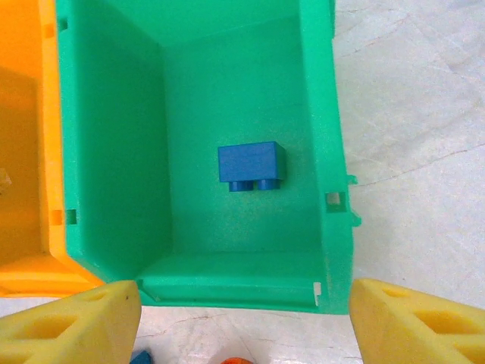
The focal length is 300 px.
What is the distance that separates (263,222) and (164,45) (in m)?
0.14

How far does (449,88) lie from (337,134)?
10.2 centimetres

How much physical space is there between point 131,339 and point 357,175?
0.14 meters

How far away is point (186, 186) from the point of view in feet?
0.65

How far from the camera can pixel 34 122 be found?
0.784 ft

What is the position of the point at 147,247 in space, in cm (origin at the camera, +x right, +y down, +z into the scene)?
(-5.3, 3.7, 17.2)

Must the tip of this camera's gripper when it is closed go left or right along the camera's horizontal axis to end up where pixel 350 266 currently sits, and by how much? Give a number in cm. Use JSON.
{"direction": "right", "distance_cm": 3.8}

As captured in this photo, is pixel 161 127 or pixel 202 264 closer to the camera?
pixel 202 264

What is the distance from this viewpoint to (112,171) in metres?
0.15

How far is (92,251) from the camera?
5.26 inches

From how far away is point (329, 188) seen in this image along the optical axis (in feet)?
0.33

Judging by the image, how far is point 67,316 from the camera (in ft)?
0.23

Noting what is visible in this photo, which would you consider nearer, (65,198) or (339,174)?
(339,174)

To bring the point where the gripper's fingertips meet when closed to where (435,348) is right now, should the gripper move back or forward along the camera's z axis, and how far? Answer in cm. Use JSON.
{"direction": "back", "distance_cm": 3.8}

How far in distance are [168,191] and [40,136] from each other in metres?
0.13

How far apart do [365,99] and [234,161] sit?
8.4 centimetres

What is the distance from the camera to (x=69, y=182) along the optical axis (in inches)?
5.21

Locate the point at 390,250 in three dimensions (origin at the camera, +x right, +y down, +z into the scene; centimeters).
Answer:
(8.4, 3.7, 16.4)

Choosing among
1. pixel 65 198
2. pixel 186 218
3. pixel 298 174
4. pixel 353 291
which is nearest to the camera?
pixel 353 291

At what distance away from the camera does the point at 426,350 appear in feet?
0.19

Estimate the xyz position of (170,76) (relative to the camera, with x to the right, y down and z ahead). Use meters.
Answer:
(-0.047, -0.073, 0.204)

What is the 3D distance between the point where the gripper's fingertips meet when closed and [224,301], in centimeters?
7.0

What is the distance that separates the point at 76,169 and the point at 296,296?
11.8cm

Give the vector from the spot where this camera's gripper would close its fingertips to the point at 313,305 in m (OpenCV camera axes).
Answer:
(0.034, 0.024, 0.051)

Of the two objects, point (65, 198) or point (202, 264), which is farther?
point (202, 264)

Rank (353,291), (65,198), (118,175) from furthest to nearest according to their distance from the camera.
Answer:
(118,175) > (65,198) > (353,291)

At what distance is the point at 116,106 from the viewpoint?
0.511 ft
